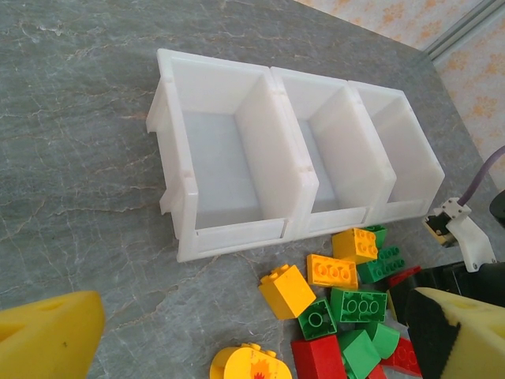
sideways alignment to the green brick located at (x=316, y=320) ... Right 2.5 inches.
the green lego located at (x=388, y=264) left/right of gripper ... Right.
sideways move to the small orange-yellow rectangular plastic brick located at (x=286, y=291) ... Right 1.3 inches.
gripper approach distance the small orange-yellow rectangular plastic brick located at (x=286, y=291) ... 5.8 inches.
fingertip plane to the green brick located at (x=316, y=320) ... 6.0 inches.
